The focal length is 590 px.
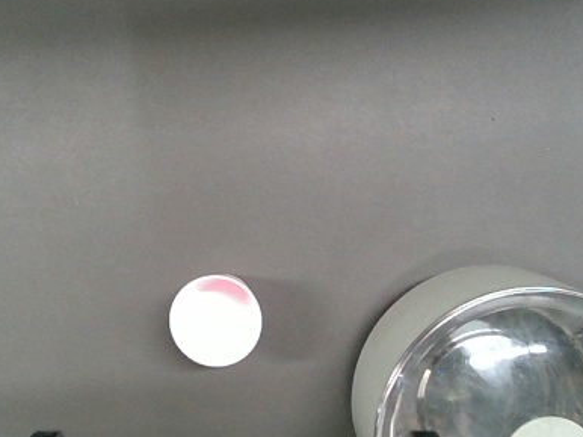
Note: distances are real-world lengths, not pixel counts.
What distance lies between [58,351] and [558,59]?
0.556 metres

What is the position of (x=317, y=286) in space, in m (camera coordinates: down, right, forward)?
(0.066, 0.025, 0.564)

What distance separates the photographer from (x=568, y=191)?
22.51 inches

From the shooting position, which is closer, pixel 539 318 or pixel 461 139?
pixel 539 318

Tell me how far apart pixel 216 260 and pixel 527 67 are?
0.348 m

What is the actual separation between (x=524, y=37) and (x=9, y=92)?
49.2 cm

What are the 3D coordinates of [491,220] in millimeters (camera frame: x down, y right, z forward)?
(2, 191, 570)

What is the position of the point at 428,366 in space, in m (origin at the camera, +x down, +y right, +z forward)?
(0.123, 0.113, 0.485)

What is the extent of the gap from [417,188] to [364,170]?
0.053 meters

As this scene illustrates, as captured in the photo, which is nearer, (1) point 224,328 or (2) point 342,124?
(1) point 224,328

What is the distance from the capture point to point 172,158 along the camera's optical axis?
55.7 cm

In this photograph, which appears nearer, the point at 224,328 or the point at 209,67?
the point at 224,328

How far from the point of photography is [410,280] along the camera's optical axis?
0.568 m

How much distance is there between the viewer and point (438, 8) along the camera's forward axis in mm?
565

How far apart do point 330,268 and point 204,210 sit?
0.434 ft

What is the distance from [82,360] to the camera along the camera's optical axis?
0.556 meters

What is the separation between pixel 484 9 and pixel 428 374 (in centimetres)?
34.2

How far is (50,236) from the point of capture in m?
0.553

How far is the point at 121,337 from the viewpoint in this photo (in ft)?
1.829

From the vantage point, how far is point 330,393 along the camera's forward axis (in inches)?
22.30

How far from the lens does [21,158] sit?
55.1cm
